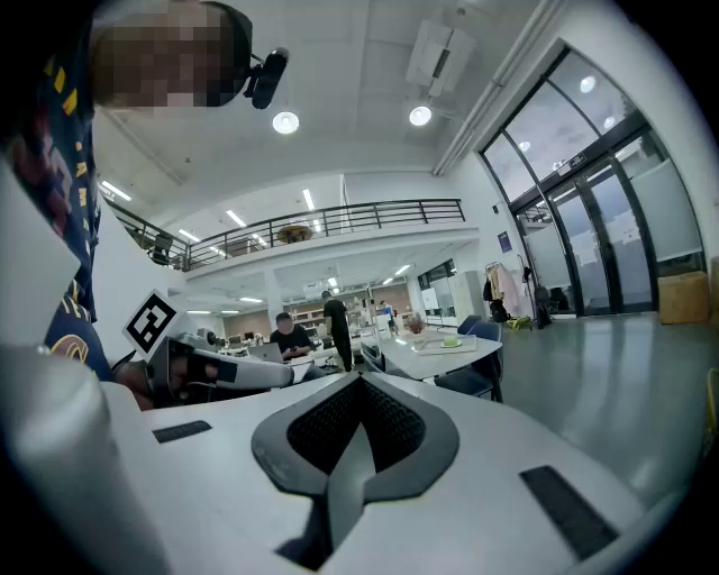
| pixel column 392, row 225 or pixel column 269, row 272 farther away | Pixel column 392, row 225 |
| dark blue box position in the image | Not in frame |
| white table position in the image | column 433, row 361 |
